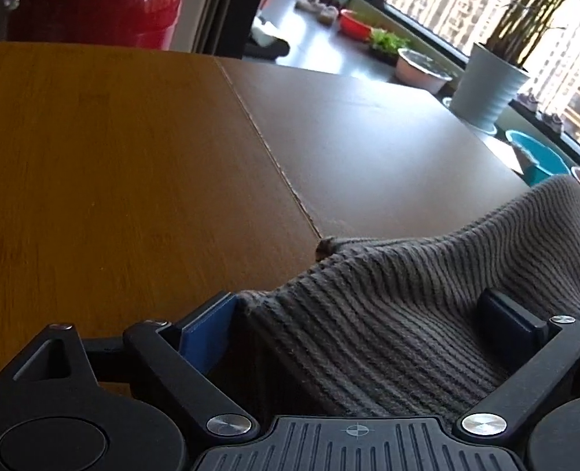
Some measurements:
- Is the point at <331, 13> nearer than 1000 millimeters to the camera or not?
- no
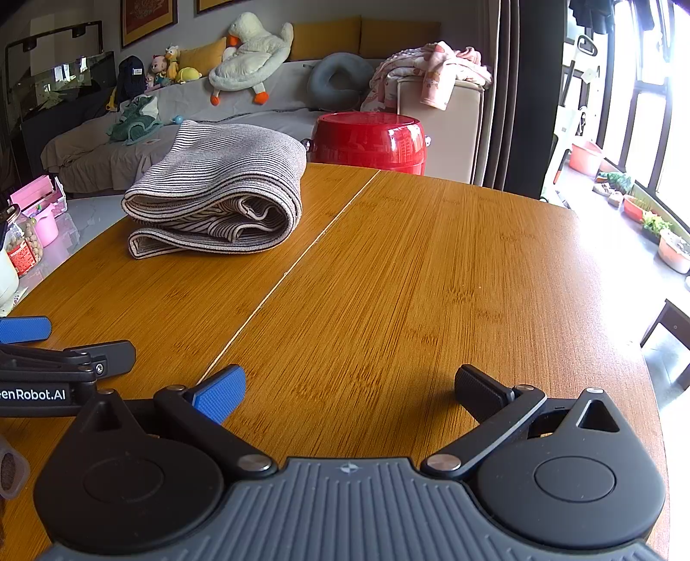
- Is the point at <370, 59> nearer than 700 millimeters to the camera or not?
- no
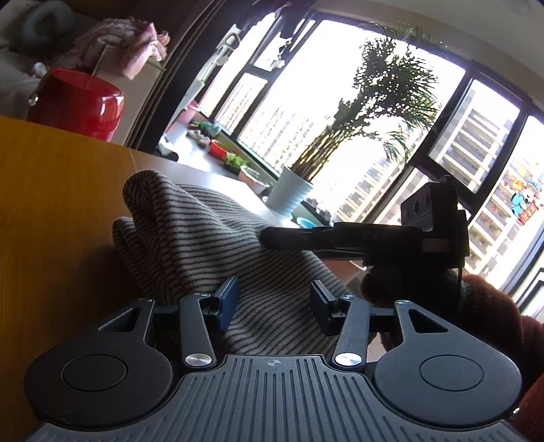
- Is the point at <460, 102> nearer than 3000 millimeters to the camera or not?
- yes
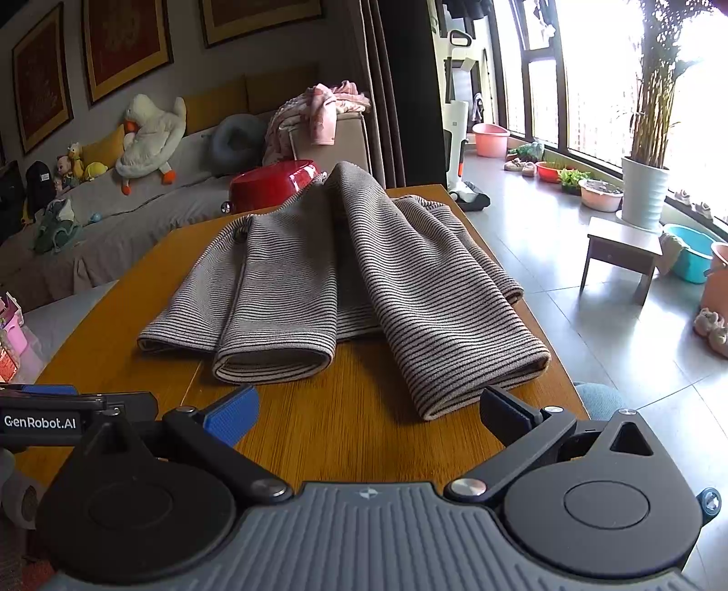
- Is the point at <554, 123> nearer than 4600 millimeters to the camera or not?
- yes
